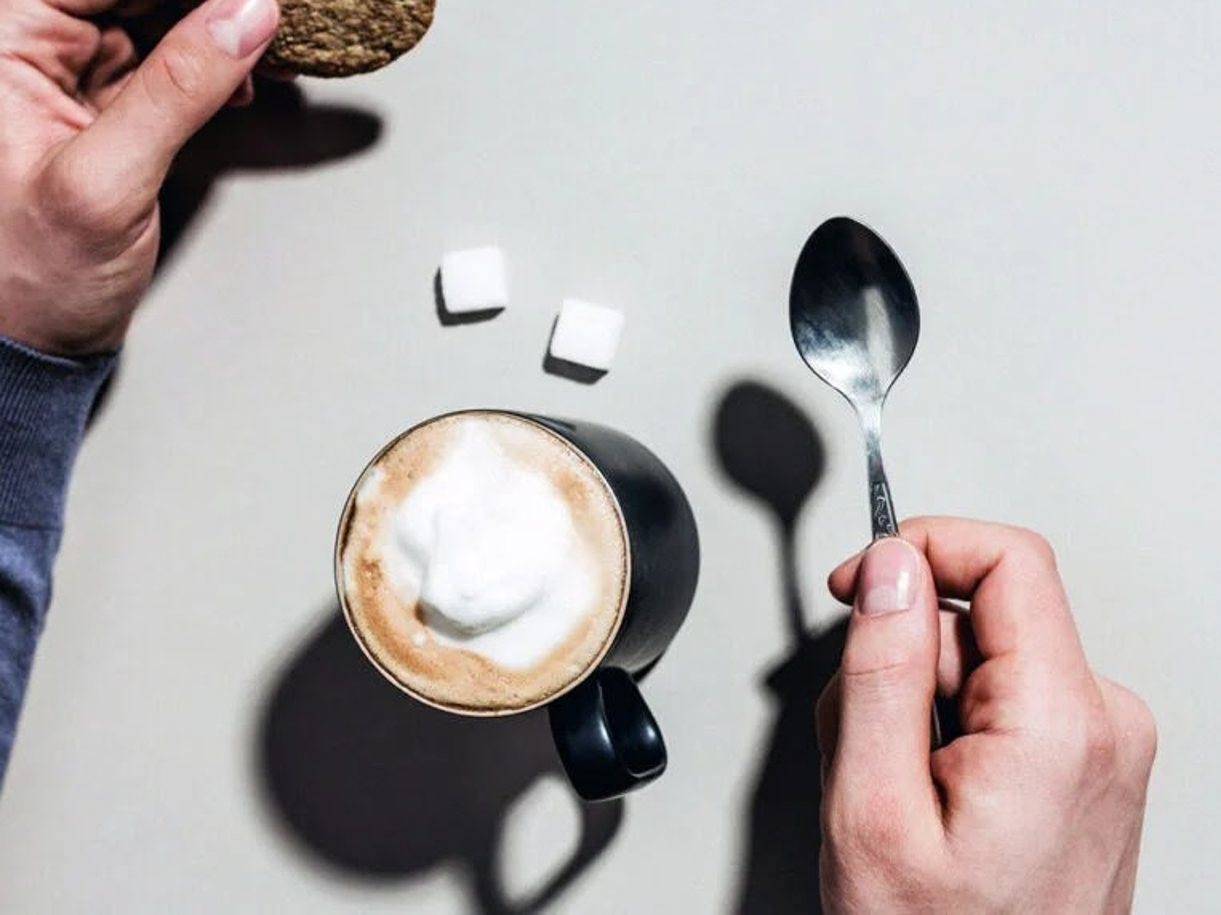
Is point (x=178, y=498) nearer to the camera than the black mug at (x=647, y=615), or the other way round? The black mug at (x=647, y=615)
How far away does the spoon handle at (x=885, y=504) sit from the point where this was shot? 50.2 cm
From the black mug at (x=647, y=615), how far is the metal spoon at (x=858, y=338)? 10.0 cm
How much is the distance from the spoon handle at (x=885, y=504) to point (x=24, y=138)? 24.2 cm
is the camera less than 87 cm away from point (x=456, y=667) Yes
